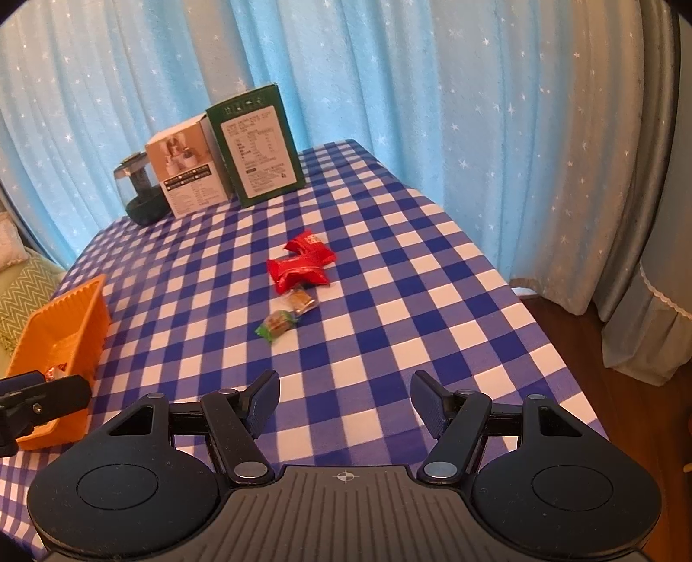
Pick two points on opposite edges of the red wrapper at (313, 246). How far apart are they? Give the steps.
Real size ≈ 5.7 cm
Edge pixels: (294, 238), (335, 256)
Size in the image = √((335 − 294)² + (256 − 238)²) = 45 px
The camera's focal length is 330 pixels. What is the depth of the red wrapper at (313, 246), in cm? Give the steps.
Distance from the camera = focal length × real size ÷ size in the image = 330 × 5.7 ÷ 45 = 41.8 cm
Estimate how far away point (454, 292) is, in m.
0.321
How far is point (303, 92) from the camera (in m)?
0.682
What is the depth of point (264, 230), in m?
0.484
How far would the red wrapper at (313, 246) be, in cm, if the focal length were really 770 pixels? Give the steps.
Distance from the camera = focal length × real size ÷ size in the image = 770 × 5.7 ÷ 45 = 97.5 cm
